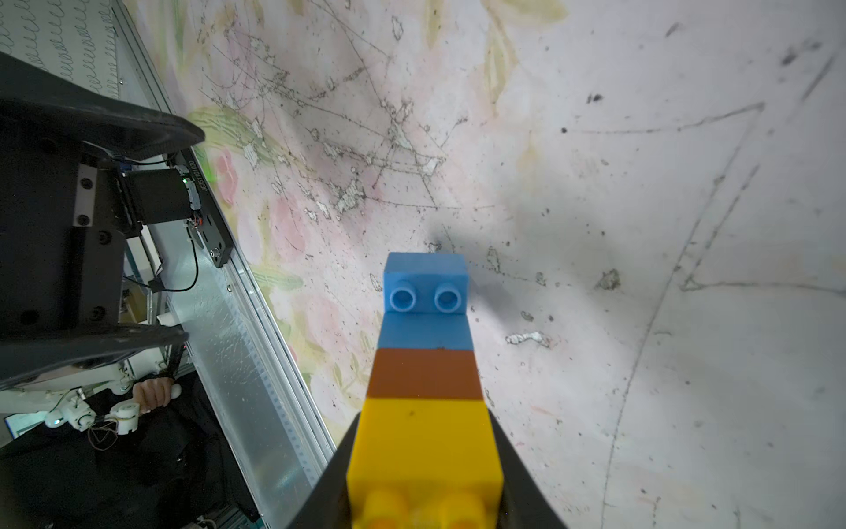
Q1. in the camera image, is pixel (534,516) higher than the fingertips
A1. No.

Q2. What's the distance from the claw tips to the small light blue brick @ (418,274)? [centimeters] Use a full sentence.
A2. The small light blue brick @ (418,274) is located 5 centimeters from the end effector's fingertips.

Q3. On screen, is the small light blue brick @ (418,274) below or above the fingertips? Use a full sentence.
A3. The small light blue brick @ (418,274) appears above the fingertips in the photo.

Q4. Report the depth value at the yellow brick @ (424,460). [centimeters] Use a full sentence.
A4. Along the camera's viewing axis, the yellow brick @ (424,460) is 6 centimeters out.

